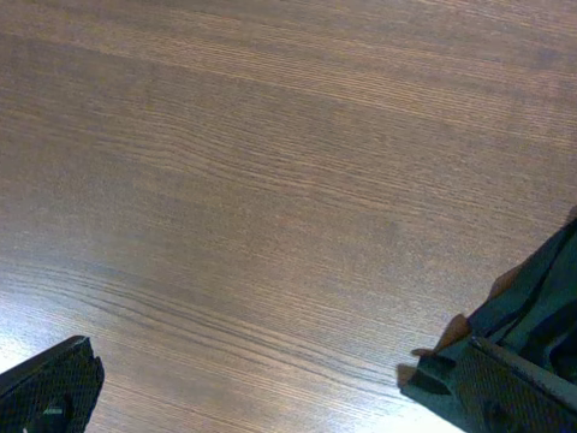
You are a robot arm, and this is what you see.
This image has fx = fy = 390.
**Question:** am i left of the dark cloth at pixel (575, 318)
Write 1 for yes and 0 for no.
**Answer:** 1

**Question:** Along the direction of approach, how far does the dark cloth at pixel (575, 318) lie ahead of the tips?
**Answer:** around 8.1 inches

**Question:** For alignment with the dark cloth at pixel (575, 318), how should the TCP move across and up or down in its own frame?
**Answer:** 10.5 inches to the right, then 6.2 inches down

